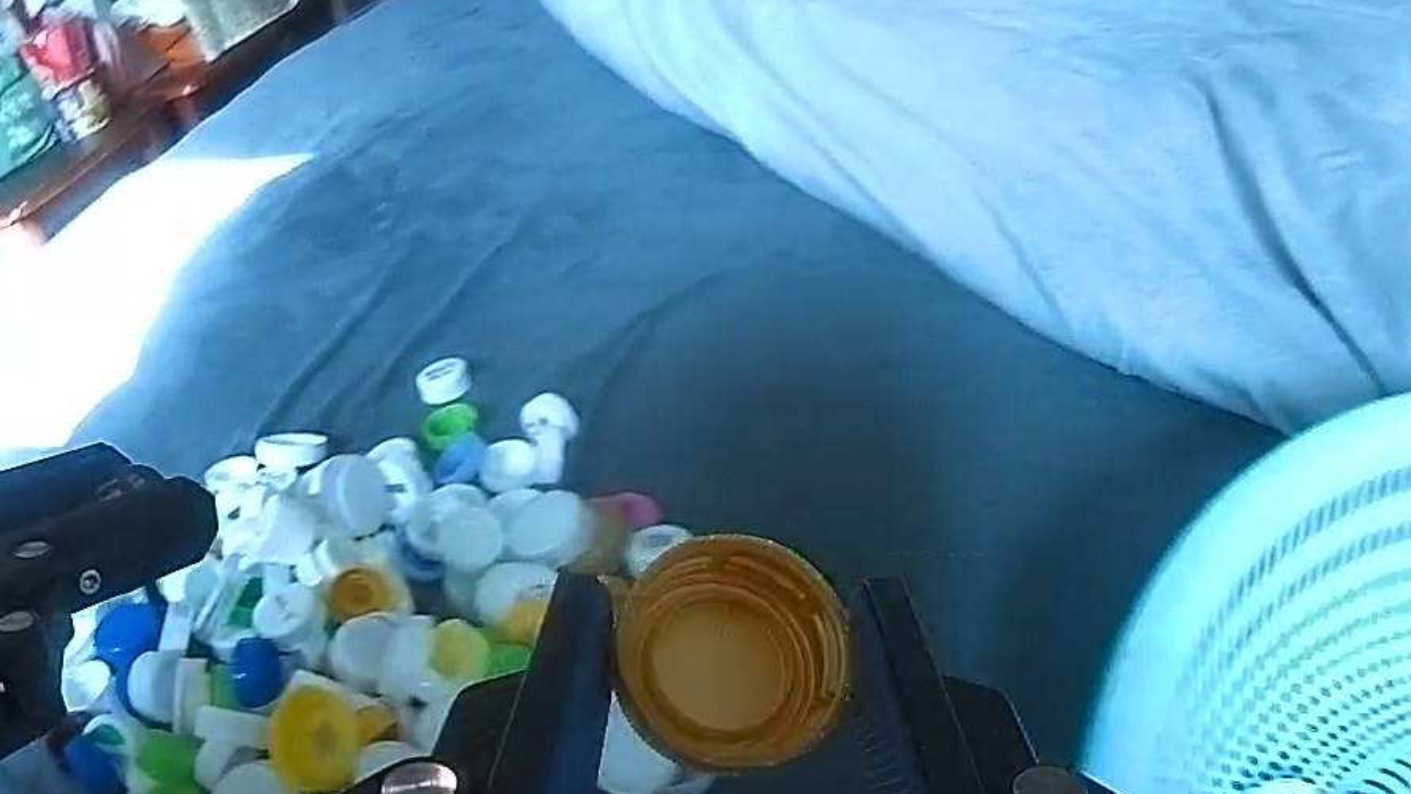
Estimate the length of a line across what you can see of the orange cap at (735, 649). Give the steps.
Physical span ≈ 3.0 cm
Opposite edges: (733, 534), (738, 772)
Apparent span = √((738 − 733)² + (772 − 534)²) = 238 px
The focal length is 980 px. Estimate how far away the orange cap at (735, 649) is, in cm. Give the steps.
Distance from the camera = focal length × physical span ÷ apparent span = 980 × 3.0 ÷ 238 = 12.4 cm
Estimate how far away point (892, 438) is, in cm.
49.7
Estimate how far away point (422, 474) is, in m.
0.468
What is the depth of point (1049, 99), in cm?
66.6
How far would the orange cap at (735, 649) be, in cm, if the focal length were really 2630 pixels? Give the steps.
Distance from the camera = focal length × physical span ÷ apparent span = 2630 × 3.0 ÷ 238 = 33.2 cm
